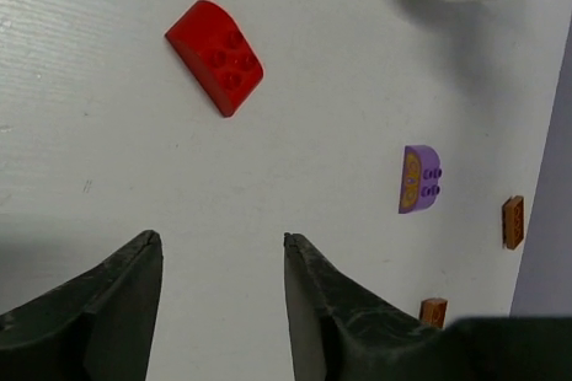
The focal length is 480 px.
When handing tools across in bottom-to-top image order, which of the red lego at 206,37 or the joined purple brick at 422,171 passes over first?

the joined purple brick

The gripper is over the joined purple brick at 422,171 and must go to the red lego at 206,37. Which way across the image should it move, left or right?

left

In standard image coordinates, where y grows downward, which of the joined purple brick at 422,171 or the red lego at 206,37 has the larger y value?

the joined purple brick

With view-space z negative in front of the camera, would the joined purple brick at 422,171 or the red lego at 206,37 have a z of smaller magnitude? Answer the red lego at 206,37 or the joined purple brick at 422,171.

the red lego

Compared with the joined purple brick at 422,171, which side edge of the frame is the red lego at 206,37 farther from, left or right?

right

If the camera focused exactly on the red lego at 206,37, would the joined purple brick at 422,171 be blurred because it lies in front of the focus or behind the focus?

behind the focus

